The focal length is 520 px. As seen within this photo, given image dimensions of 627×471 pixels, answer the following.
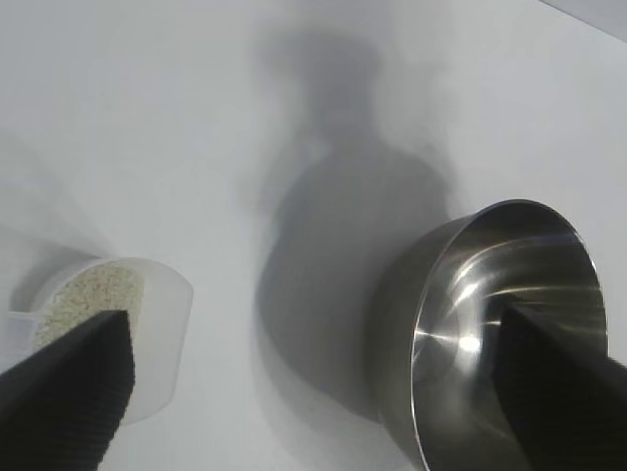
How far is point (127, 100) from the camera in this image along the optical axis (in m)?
0.310

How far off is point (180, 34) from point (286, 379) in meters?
0.235

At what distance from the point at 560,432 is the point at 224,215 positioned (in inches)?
10.56

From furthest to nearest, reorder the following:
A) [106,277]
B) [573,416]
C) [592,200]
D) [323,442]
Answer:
[592,200] > [323,442] > [106,277] > [573,416]

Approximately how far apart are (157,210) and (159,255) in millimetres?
27

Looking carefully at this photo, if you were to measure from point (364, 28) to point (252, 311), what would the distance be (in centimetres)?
23.9

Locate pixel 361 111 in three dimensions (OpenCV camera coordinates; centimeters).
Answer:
(3.7, -9.7, 40.5)

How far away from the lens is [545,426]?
102mm

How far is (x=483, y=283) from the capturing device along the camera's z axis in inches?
16.07

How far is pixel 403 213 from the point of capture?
1.378 ft

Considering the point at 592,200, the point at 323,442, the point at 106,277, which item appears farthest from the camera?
the point at 592,200

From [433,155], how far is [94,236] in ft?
0.912

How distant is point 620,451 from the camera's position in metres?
0.079

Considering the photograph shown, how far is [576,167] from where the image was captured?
54.8 centimetres

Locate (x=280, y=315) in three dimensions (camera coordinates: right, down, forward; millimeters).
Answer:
(-22, 54, 356)

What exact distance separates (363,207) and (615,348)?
1.180ft

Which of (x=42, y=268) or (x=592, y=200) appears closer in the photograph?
(x=42, y=268)

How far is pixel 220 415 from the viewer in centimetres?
33.0

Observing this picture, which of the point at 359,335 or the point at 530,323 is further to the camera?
the point at 359,335

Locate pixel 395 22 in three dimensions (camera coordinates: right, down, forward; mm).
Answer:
(68, -177, 431)

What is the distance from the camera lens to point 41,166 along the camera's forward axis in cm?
28.5

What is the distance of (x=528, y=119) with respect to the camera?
516 millimetres

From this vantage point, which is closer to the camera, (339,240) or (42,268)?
(42,268)
